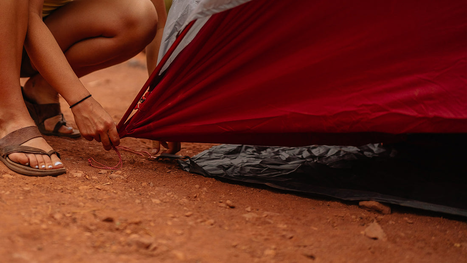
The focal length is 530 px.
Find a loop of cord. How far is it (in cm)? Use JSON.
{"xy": [119, 157], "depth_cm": 100.5}
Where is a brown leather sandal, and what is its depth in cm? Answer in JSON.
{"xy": [46, 114], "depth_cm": 115.4}
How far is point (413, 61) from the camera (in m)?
0.84
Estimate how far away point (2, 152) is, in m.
0.89
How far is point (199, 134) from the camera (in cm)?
94.3
